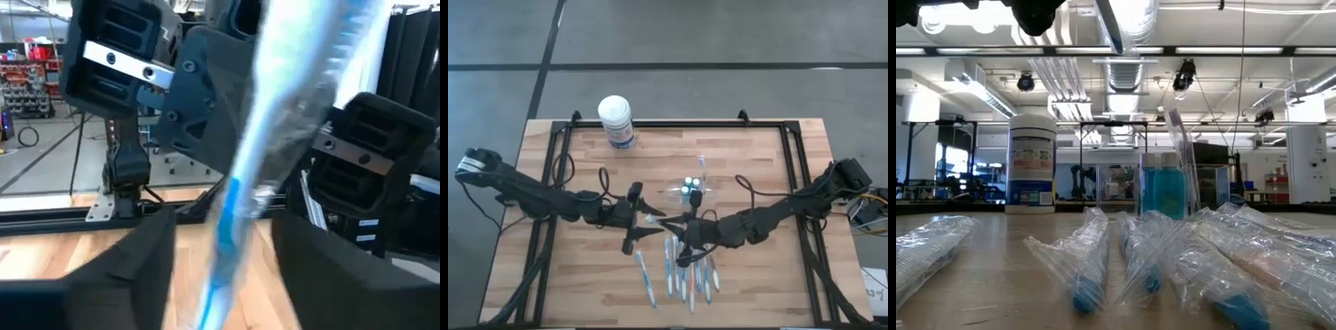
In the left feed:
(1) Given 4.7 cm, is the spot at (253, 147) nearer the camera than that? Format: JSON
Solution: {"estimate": false}
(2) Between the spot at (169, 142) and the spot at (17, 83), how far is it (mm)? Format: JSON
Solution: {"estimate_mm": 5021}
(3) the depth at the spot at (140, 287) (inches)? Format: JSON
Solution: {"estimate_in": 2.4}
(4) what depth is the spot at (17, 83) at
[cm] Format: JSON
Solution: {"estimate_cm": 408.4}
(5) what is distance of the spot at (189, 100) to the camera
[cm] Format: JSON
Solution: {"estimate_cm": 16.4}
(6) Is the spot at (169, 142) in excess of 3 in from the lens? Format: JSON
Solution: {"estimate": true}
